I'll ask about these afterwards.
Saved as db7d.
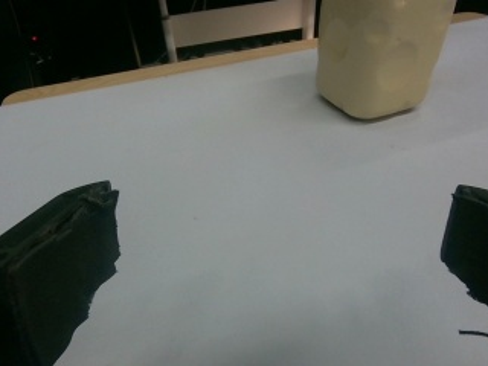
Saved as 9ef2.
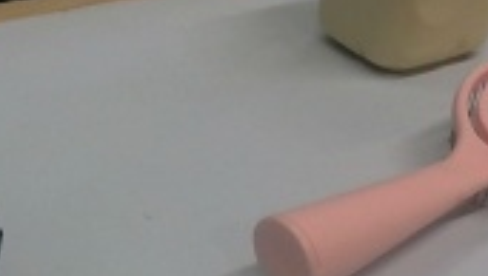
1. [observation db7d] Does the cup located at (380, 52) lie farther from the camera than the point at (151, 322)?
Yes.
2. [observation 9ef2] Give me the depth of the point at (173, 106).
0.332 metres.
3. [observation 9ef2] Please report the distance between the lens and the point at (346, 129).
0.310 metres.
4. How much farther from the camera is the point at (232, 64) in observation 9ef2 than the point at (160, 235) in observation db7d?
0.169 metres.
